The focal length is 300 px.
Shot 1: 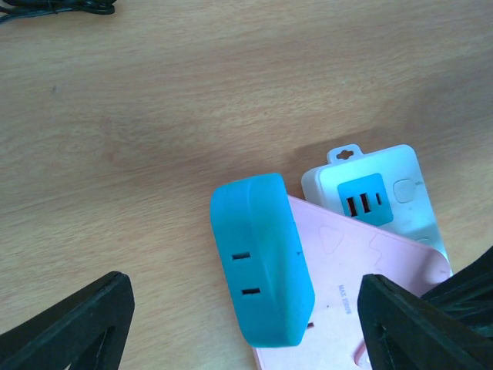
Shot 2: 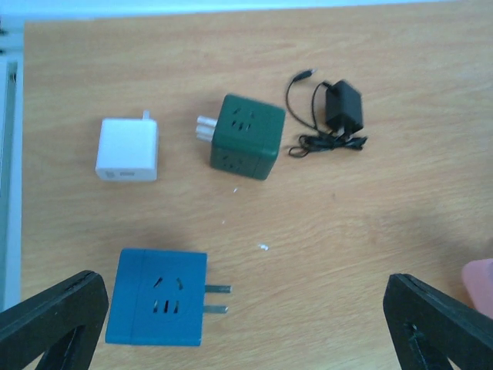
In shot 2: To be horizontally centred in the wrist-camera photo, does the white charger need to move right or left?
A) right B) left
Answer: A)
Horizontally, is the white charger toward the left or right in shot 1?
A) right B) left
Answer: A)
